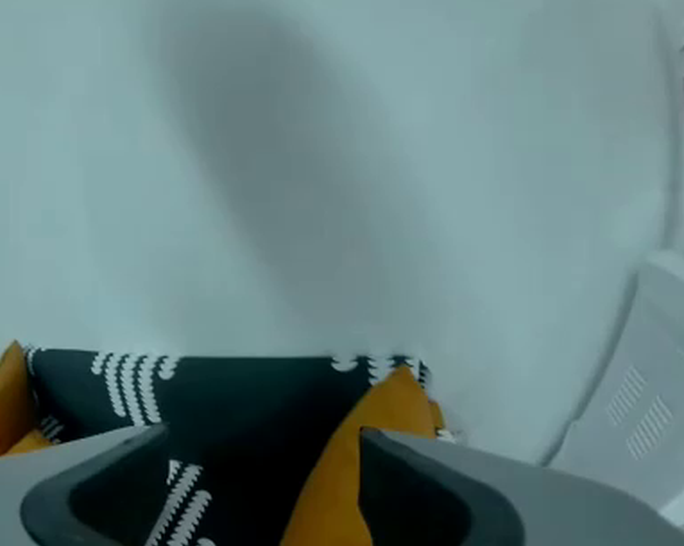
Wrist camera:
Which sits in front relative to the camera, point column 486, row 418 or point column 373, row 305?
Point column 373, row 305 is nearer the lens.
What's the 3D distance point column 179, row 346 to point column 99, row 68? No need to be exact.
60 centimeters
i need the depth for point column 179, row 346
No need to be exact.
52 centimeters or so.
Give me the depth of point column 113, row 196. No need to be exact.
Point column 113, row 196 sits about 38 centimeters away.
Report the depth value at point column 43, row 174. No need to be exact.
Roughly 35 centimeters from the viewpoint.
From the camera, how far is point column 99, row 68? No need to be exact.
It's 29 centimeters away.
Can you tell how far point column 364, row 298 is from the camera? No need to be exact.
46 centimeters.
